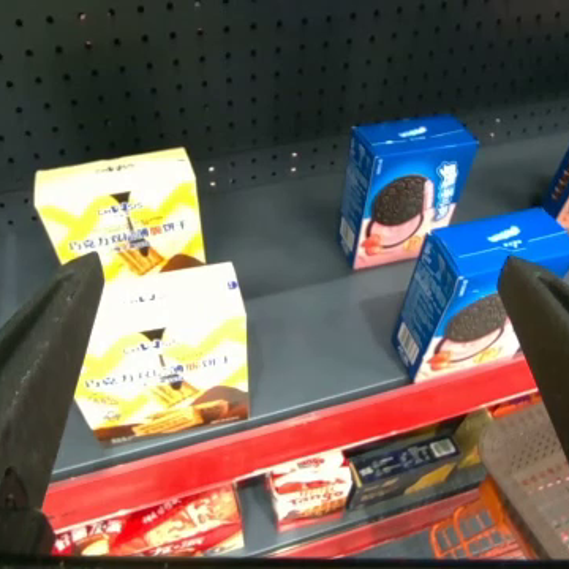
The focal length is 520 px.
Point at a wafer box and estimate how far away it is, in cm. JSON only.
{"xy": [454, 334], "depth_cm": 40.9}
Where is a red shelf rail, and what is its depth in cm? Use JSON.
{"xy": [163, 476], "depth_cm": 41.2}
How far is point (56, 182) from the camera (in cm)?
39.7
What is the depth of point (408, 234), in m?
0.54
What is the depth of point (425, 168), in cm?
47.7
